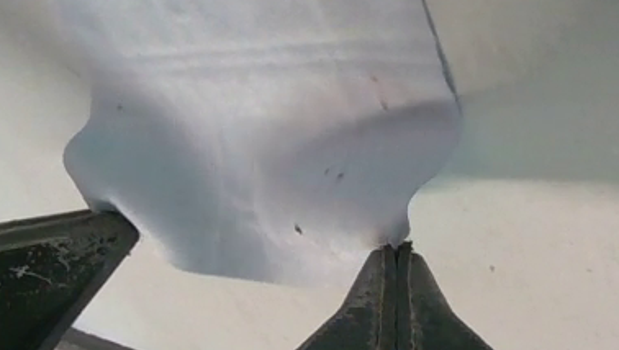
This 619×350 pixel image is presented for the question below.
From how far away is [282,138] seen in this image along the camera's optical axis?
0.192m

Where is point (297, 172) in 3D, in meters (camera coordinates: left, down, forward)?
(0.003, -0.001, 0.191)

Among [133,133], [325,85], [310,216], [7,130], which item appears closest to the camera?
[325,85]

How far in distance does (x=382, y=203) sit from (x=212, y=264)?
0.087m

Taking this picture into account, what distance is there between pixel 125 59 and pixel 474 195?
120mm

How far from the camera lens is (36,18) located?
24.4cm

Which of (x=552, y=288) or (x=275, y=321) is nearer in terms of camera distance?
(x=552, y=288)

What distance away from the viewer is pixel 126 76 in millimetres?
229

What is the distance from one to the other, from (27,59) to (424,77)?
0.175 meters

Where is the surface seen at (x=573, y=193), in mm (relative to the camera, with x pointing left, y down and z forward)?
(-54, 4, 138)

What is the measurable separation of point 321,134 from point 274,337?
0.424ft

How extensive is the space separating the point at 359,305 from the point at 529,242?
2.47 inches

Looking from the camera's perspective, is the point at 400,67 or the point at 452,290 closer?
the point at 400,67

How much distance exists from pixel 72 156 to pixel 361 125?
0.115 metres

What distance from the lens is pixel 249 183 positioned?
0.686 feet

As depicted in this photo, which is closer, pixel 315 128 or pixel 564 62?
pixel 564 62

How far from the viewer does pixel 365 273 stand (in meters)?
0.125

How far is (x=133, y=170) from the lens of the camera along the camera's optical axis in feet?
0.748

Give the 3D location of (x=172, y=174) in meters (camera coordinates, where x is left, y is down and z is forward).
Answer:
(0.041, 0.000, 0.225)

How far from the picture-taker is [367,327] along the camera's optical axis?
9.9cm

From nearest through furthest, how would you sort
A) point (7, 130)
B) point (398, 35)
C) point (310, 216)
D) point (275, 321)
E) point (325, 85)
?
point (398, 35)
point (325, 85)
point (310, 216)
point (275, 321)
point (7, 130)

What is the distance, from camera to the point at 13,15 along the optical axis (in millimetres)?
253

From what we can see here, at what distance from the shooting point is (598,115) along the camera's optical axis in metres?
0.123
